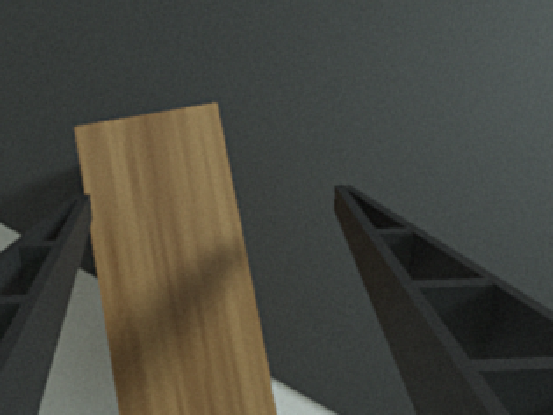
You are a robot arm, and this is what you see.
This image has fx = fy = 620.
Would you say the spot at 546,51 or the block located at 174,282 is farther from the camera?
The spot at 546,51, I'd say.
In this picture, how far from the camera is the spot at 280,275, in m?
The camera is 0.226 m from the spot at 280,275.
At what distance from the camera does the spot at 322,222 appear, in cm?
The depth is 23.0 cm.
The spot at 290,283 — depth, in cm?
22.6 cm from the camera.
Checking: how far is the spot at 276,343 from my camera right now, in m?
Around 0.224 m.
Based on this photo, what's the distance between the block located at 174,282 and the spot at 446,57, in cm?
Approximately 14.3 cm.
